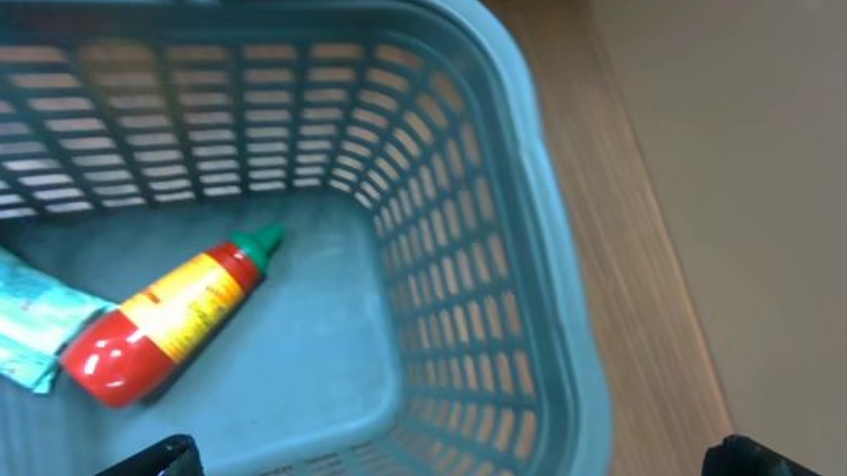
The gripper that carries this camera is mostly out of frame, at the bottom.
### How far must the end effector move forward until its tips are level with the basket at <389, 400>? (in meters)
0.309m

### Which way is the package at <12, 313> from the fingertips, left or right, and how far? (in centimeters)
left 30.8cm

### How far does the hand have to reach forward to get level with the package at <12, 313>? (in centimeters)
24.1cm

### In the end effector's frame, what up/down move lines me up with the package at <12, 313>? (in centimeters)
down 10.9cm

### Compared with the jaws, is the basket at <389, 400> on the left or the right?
left

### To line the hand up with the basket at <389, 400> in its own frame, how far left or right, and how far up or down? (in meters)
left 0.065m / down 0.237m

